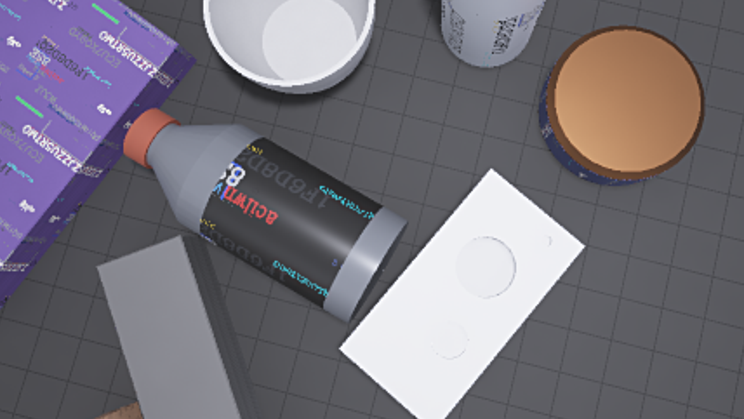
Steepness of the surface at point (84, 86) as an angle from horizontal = 0°
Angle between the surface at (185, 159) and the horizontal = 31°
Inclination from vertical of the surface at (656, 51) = 90°
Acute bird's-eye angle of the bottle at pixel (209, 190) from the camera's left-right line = 31°
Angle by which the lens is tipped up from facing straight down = 7°
